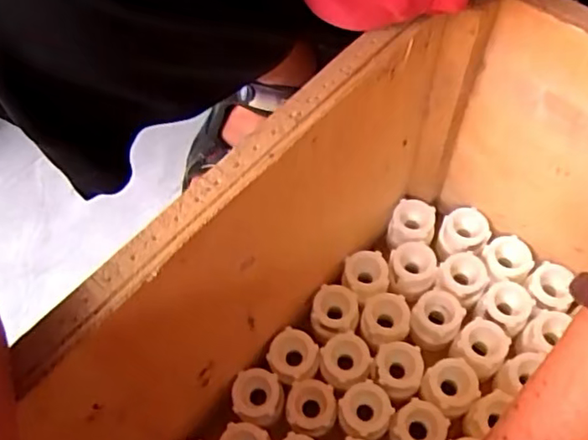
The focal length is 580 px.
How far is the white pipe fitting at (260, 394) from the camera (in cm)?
43.9
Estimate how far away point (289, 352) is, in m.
0.439
